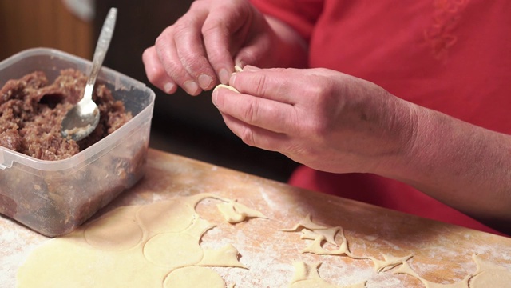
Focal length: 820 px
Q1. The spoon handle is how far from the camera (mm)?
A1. around 705 mm

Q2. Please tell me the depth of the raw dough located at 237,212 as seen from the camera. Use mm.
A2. around 672 mm

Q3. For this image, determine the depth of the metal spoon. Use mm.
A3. around 676 mm

